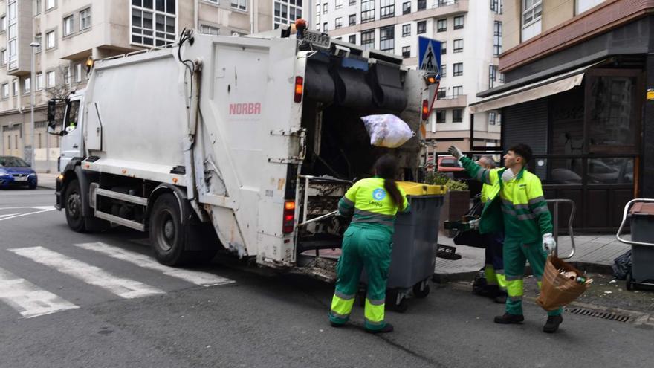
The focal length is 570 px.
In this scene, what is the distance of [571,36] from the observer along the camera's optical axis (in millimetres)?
11547

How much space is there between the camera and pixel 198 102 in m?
6.77

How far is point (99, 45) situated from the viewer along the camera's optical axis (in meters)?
31.4

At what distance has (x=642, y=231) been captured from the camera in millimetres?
6422

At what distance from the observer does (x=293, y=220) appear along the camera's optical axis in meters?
5.78

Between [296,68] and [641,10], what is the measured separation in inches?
278

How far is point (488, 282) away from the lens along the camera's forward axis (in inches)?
249

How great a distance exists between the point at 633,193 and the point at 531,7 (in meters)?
5.78

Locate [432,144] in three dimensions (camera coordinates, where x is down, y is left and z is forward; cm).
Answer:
(-50, -134, 720)

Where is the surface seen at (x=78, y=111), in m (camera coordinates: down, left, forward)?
(-1.27, 4.37, 9.98)

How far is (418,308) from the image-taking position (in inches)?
227

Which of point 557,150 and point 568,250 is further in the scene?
point 557,150

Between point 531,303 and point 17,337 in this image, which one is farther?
point 531,303

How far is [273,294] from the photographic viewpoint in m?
6.09

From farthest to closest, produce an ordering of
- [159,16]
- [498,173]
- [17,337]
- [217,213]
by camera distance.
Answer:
1. [159,16]
2. [217,213]
3. [498,173]
4. [17,337]

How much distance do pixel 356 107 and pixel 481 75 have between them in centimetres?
4818

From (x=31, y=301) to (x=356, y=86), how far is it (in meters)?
4.02

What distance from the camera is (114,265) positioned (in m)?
7.36

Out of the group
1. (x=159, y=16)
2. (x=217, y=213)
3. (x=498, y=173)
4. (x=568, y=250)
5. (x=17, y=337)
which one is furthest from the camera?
(x=159, y=16)

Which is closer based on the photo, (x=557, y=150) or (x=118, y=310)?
(x=118, y=310)

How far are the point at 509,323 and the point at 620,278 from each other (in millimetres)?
2679

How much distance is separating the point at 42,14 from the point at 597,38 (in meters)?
37.5

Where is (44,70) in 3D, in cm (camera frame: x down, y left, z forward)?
(-758, 1880, 3788)
